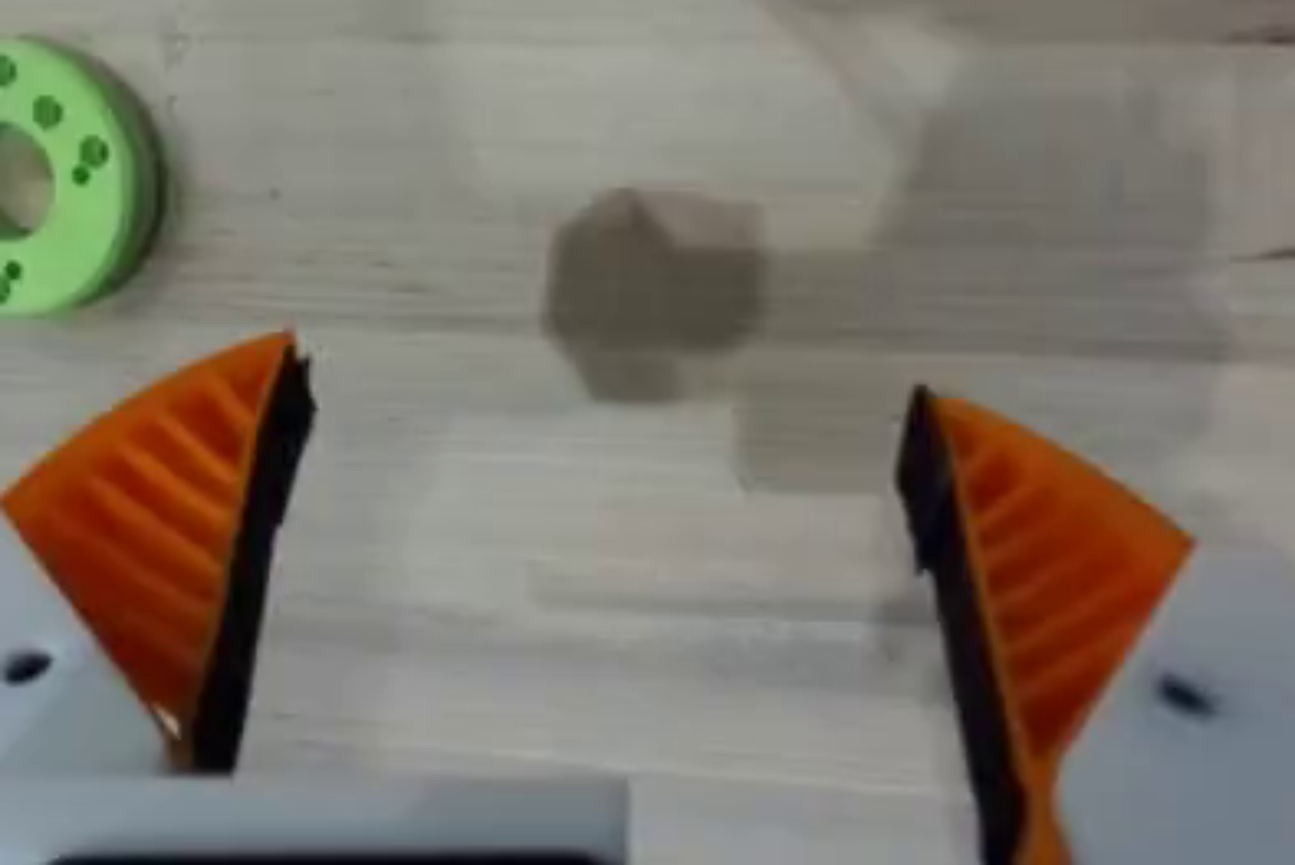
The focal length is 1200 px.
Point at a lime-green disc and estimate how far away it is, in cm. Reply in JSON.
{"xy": [1, 87], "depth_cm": 37.7}
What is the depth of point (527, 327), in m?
0.388
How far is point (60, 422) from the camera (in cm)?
41.6
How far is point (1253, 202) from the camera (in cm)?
35.1
